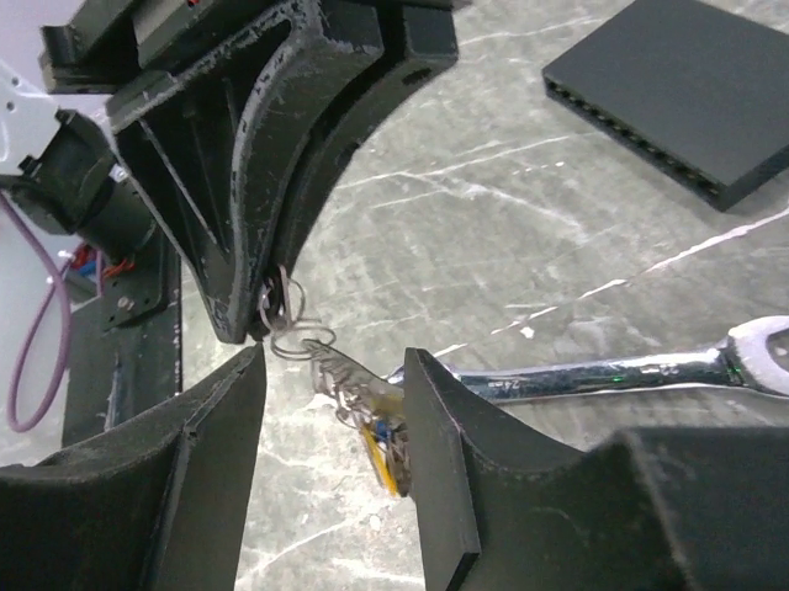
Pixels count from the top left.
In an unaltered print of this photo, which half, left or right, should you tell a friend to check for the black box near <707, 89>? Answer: right
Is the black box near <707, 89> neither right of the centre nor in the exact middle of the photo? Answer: no
